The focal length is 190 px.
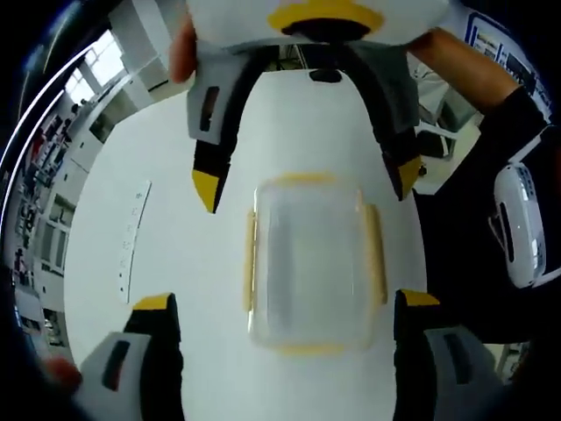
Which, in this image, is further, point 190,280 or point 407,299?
point 190,280

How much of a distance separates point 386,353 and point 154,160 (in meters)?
0.66

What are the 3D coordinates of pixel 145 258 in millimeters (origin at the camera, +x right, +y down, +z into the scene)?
(-283, 98, 289)

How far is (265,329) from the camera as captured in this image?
22.7cm

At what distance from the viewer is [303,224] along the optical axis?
11.19 inches

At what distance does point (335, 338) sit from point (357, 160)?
30.6 centimetres

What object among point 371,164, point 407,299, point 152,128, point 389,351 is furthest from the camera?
point 152,128

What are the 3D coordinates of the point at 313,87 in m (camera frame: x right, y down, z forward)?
(0.081, -0.348, 0.438)

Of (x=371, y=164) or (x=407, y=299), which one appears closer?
(x=407, y=299)

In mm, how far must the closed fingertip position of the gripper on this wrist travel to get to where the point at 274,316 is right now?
150

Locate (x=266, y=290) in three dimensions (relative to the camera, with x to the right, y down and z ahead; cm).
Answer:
(-2.6, 11.7, 25.0)

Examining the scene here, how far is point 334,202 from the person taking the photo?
294 mm

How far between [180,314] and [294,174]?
32.3 cm

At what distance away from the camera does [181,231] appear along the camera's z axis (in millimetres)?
303

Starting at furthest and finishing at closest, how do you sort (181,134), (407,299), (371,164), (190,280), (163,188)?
1. (181,134)
2. (163,188)
3. (371,164)
4. (190,280)
5. (407,299)

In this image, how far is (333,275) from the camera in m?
0.25

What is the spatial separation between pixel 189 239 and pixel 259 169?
0.18 meters

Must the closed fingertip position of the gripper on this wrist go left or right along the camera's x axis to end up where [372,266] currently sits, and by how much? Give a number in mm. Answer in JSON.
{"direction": "right", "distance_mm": 96}

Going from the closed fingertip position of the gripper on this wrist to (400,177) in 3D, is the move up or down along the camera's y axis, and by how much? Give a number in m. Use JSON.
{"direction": "up", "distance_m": 0.074}

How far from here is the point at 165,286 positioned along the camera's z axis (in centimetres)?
26.4

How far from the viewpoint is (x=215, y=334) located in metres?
0.23

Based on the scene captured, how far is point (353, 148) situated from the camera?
33.4 cm

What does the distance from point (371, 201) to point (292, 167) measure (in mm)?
152

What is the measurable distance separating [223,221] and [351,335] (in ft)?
0.90

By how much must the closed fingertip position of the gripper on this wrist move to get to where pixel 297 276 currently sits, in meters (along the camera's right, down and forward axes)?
(0.021, 0.046, 0.130)

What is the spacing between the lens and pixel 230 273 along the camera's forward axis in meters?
0.27

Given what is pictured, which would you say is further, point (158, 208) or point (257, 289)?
point (158, 208)
